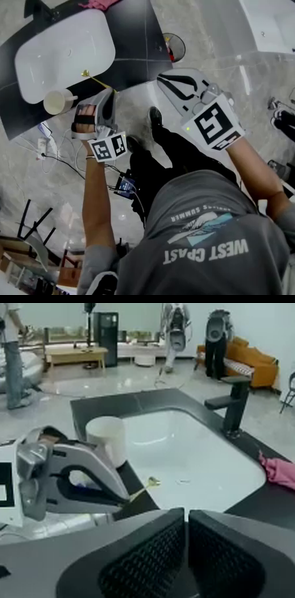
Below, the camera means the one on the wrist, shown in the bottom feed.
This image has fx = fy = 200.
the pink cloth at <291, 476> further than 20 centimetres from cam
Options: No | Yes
Yes
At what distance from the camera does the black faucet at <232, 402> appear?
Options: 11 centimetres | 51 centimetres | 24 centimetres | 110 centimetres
51 centimetres
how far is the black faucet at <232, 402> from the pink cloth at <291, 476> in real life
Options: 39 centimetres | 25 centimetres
25 centimetres
